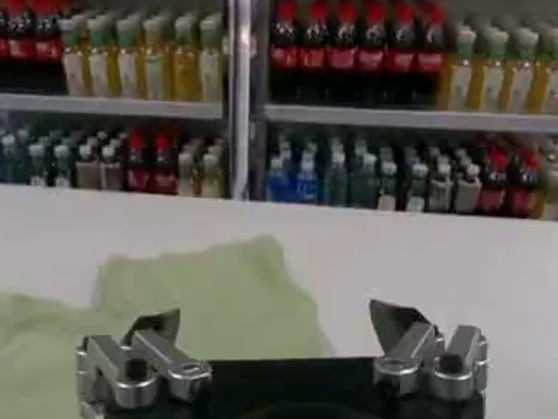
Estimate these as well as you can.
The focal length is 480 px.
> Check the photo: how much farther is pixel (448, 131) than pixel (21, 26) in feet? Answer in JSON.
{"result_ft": 0.8}
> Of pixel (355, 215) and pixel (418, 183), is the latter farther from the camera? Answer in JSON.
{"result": true}
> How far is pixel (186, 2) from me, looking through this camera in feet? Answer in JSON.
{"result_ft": 4.7}
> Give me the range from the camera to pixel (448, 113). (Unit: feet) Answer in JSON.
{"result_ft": 3.9}
